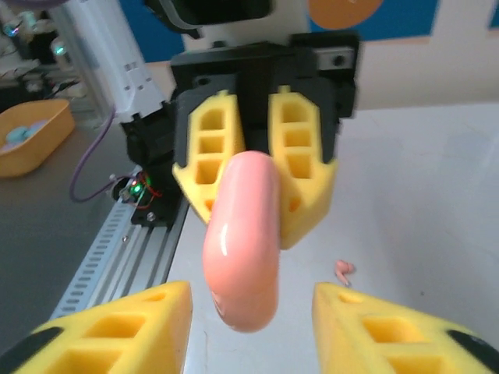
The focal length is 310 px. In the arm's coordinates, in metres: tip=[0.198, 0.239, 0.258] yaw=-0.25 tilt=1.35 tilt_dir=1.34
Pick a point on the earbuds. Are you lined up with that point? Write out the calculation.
Earbuds: pixel (344, 269)
Going straight down, the gripper lands at: (252, 296)
Offset right in the picture ≈ 0.094 m
Offset up in the picture ≈ 0.174 m
Picture right, in the arm's axes = (cos(yaw), sin(yaw)) = (cos(-0.25), sin(-0.25)) = (0.969, -0.247)
Picture up, in the arm's axes = (-sin(yaw), cos(yaw)) = (0.247, 0.969)
Move = offset right * picture right + offset up * picture up = 0.094 * (0.969, -0.247) + 0.174 * (0.247, 0.969) = (0.134, 0.145) m
Target = tip + move = (0.198, 0.239) + (0.134, 0.145) = (0.332, 0.384) m
Length of the move = sqrt(0.134^2 + 0.145^2) = 0.197 m
Lined up (within 0.02 m)? 0.197 >= 0.02, so no
